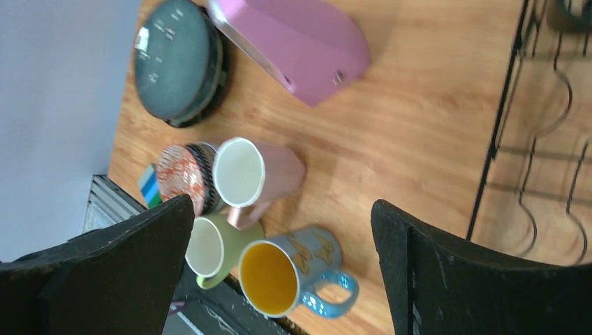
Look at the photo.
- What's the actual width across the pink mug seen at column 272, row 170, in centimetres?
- approximately 10.4 cm
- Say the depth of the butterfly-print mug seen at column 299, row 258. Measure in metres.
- approximately 0.323 m
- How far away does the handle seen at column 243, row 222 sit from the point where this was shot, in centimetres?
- approximately 40.0 cm
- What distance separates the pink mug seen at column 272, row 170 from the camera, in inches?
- approximately 13.9 in
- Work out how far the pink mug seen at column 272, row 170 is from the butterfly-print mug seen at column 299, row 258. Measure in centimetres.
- approximately 10.4 cm
